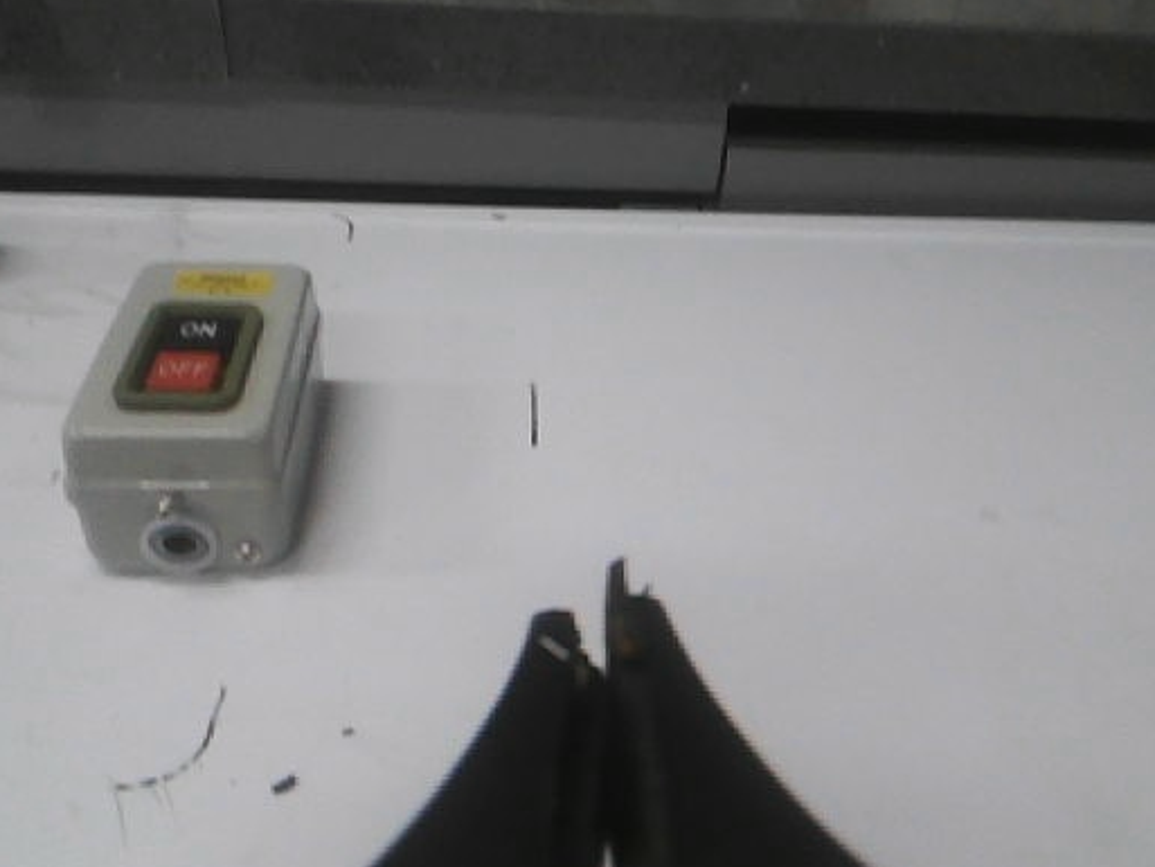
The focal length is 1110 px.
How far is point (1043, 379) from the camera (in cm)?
44.0
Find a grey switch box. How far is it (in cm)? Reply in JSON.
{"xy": [194, 415], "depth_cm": 30.3}
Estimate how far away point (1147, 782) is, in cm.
28.5
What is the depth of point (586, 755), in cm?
8.5
